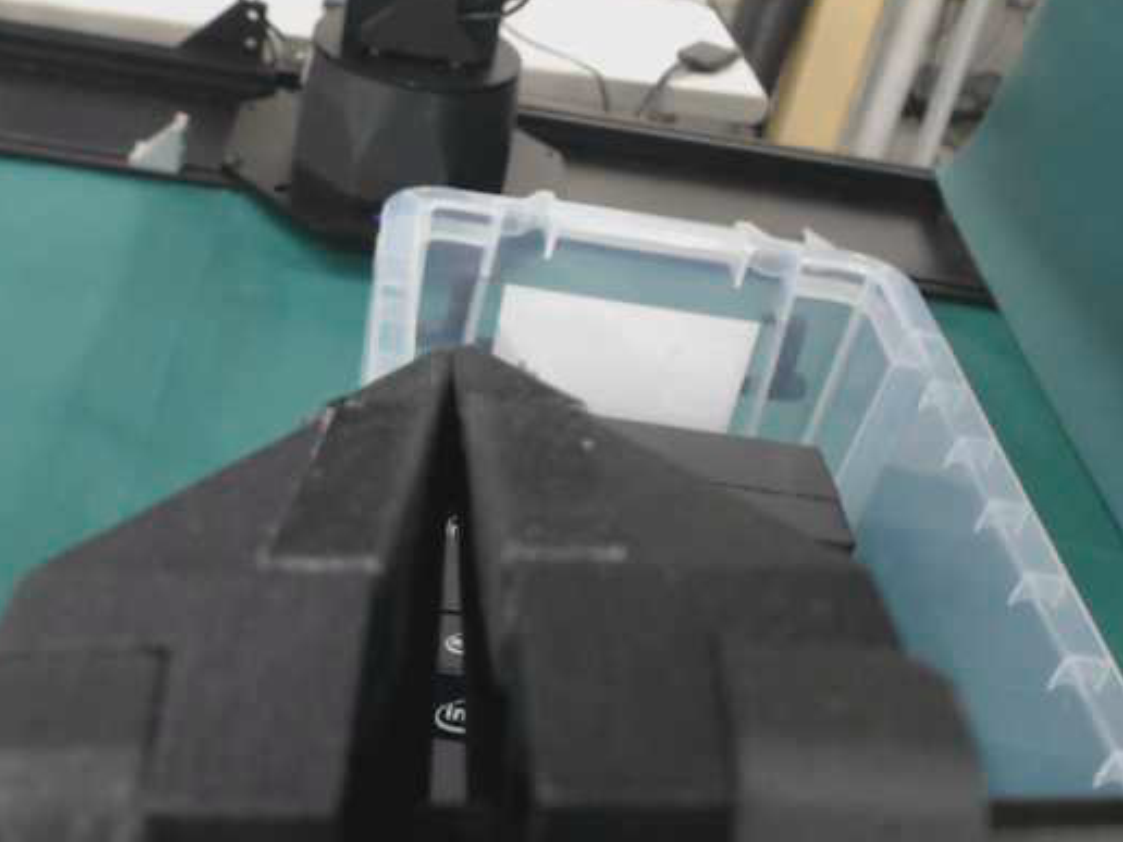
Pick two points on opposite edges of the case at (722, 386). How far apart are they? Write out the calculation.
Real span ≈ 26.3 cm
Endpoints: (423, 190), (1100, 634)
Span in pixels = sqrt((1100 - 423)^2 + (634 - 190)^2) = 810 px
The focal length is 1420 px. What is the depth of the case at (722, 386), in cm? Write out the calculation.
Distance = focal length * real span / span in pixels = 1420 * 26.3 / 810 = 46.1 cm
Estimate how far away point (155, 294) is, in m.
0.70
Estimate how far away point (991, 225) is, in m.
0.82
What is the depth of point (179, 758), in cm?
7.8
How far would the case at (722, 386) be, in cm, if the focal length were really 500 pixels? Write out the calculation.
Distance = focal length * real span / span in pixels = 500 * 26.3 / 810 = 16.2 cm
